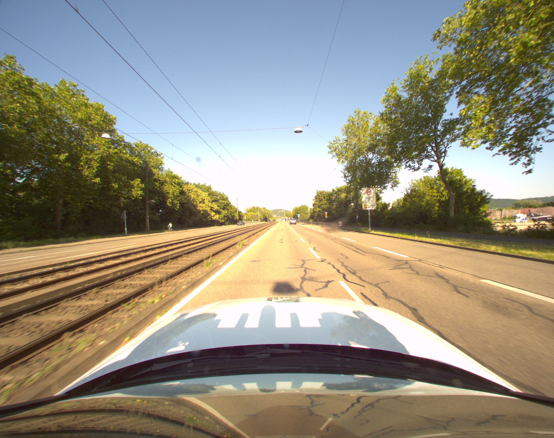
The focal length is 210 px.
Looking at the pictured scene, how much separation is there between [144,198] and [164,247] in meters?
29.7

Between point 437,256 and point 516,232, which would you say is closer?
point 437,256

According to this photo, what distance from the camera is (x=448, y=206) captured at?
1932cm

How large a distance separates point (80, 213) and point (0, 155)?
923 centimetres

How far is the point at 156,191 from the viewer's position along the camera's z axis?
37074mm

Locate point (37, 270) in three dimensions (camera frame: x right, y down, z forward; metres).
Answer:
(-8.34, 1.80, 7.12)

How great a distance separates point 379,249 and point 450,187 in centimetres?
1478

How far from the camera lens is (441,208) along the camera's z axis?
20806 mm

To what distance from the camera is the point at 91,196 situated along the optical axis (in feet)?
79.5

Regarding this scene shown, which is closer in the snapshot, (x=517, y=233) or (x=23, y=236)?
(x=517, y=233)

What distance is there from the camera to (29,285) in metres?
5.77

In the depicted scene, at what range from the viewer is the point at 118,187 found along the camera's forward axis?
88.6 feet

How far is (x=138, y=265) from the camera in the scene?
733cm

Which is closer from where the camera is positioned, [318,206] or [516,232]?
[516,232]

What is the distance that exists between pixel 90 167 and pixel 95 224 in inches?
342

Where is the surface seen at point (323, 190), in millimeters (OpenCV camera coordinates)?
(13697, -8494, 65954)

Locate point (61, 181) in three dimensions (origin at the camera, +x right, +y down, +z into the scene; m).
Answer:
(-22.38, -3.63, 21.16)

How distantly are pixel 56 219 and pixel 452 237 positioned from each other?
39.5 metres

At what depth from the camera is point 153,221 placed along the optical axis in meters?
38.5

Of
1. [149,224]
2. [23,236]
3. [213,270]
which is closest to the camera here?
[213,270]

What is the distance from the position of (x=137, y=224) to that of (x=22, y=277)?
33.3 metres

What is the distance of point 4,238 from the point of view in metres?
19.3

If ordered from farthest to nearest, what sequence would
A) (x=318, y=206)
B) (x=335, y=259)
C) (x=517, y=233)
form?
(x=318, y=206) > (x=517, y=233) > (x=335, y=259)
